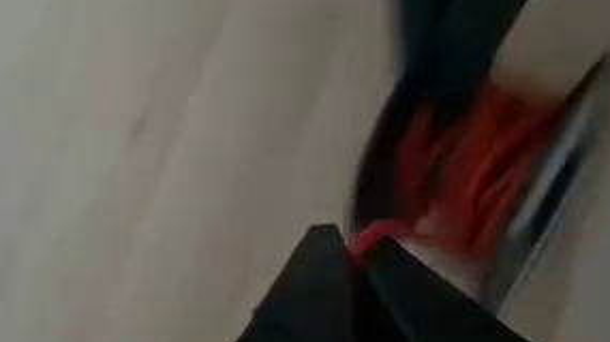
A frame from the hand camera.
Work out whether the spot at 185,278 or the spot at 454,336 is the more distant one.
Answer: the spot at 185,278
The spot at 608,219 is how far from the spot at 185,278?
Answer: 4.9 in
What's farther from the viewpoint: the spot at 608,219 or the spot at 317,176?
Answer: the spot at 317,176
